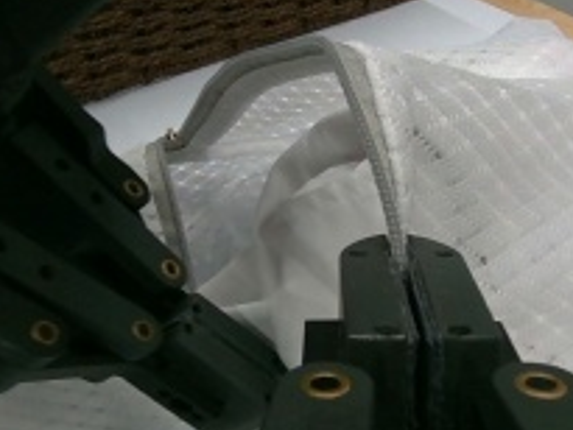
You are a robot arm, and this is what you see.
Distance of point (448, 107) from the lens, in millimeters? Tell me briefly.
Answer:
Roughly 167 mm from the viewpoint.
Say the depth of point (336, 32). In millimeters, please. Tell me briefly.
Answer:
Depth: 380 mm.
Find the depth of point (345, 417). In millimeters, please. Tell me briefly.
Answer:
Somewhere near 63 mm.
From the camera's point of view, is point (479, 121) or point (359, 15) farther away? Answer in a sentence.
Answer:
Point (359, 15) is the more distant one.
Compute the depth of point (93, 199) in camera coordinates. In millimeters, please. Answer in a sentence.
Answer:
It's about 144 mm away.
